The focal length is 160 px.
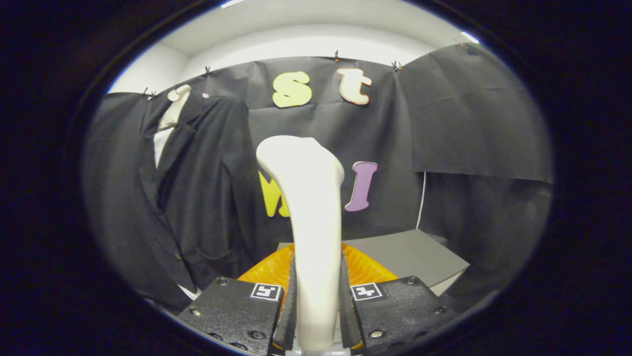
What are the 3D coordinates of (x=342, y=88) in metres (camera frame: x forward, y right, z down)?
(0.676, 0.111, -0.531)

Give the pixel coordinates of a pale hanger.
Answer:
(177, 94)

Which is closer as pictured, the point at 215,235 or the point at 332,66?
the point at 215,235

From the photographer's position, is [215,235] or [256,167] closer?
[215,235]

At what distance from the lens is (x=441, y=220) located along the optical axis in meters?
0.63

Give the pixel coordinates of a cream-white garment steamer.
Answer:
[310,217]

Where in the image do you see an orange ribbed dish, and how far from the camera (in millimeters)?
(365, 269), 86 millimeters

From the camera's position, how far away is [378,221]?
2.750 feet

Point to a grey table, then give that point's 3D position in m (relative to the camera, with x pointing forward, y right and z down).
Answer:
(414, 254), at (0.348, 0.273, 0.249)

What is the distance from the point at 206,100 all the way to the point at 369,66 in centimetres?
89.7

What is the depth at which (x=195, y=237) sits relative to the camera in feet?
0.76

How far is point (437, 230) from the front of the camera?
64.8cm

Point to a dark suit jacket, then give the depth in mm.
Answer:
(197, 198), 236 mm

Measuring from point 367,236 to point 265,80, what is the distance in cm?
116.1

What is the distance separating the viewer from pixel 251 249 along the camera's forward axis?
0.973 feet

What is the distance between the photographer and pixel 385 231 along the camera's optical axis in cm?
84.0

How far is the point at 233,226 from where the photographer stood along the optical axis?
0.26 meters

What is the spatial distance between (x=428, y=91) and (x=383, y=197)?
70.1 centimetres

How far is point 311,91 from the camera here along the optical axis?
0.68m

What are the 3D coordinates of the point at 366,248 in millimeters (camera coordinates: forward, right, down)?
(431, 141, 243)

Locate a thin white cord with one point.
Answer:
[422, 200]

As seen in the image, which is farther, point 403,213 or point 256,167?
point 403,213

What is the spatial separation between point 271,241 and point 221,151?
27.2 cm
